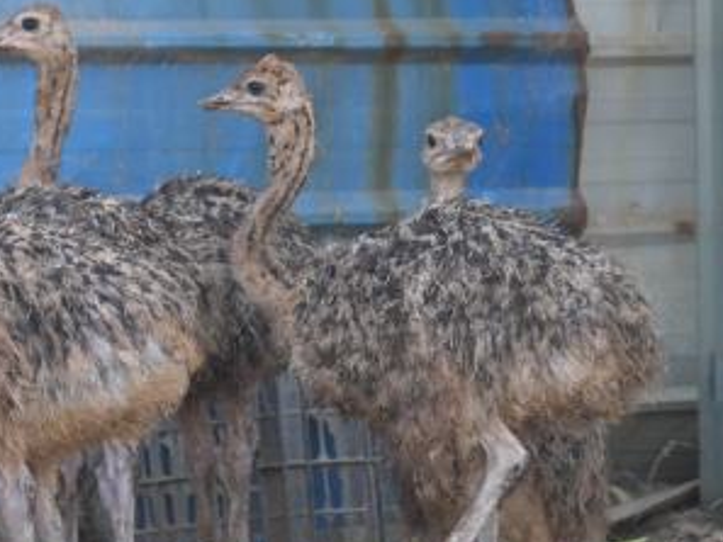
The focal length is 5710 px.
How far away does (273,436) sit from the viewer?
1623 cm

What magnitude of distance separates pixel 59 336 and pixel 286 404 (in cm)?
300

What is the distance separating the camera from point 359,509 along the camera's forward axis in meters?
16.3

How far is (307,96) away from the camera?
15482mm

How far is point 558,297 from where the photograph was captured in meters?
13.9

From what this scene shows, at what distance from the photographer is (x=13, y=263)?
13.4m

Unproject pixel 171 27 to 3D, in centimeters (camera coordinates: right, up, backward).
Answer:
(-55, 71, -1657)

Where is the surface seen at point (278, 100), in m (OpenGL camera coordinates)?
(-0.22, 0.45, -15.18)

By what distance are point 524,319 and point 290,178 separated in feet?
4.71

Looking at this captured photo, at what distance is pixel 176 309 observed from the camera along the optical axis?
45.1ft

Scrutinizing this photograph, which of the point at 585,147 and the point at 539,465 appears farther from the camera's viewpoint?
the point at 585,147

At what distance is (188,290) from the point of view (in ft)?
46.8

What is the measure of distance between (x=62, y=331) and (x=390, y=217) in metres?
3.78

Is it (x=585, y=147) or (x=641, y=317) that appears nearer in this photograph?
(x=641, y=317)

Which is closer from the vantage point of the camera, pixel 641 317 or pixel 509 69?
pixel 641 317

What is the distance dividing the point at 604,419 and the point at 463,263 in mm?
770

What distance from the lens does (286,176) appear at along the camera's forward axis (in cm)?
1508

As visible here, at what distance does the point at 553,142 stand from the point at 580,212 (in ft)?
0.78

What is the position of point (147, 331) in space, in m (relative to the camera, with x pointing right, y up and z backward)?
(-0.51, -0.14, -13.46)

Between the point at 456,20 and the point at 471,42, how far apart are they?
95 mm

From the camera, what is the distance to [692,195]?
17998 mm
